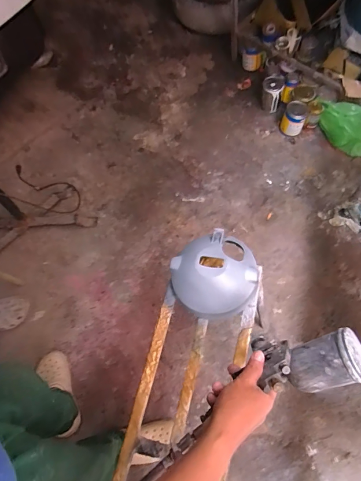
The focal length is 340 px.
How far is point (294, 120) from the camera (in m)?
1.592
